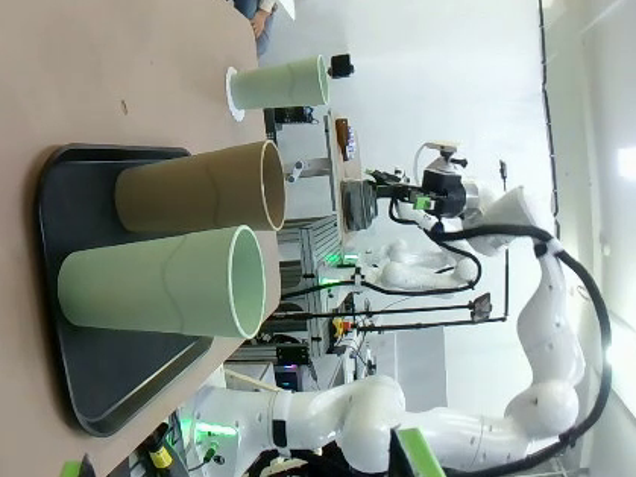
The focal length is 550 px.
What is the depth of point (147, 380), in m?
0.593
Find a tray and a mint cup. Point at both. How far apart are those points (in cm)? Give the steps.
Tray: at (113, 369), depth ≈ 52.3 cm
Mint cup: at (295, 84), depth ≈ 92.3 cm
Gap across the image ≈ 45.6 cm
Depth gap = 92.3 − 52.3 = 40.0 cm
Distance = √(gap across the image² + depth gap²) = √(45.6² + 40.0²) = 60.7 cm
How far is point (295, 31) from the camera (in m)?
3.334
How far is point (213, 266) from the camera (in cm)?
38.3
